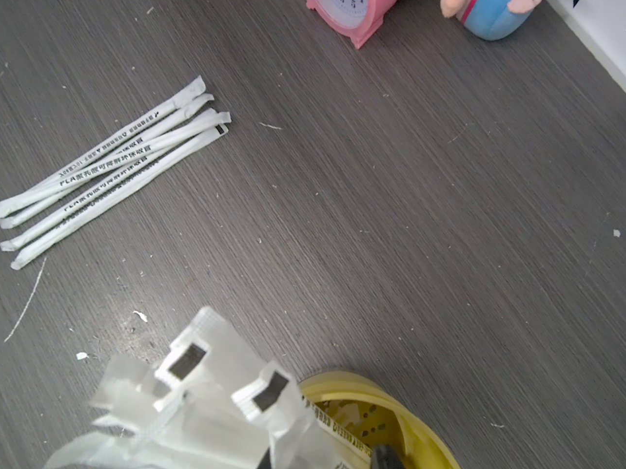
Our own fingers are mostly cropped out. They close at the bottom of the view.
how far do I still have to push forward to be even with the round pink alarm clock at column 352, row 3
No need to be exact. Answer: 32cm or so.
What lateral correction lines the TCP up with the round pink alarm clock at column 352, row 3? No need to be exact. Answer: Close to 1cm to the right.
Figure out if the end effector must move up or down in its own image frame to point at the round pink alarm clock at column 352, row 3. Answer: Nudge it up.
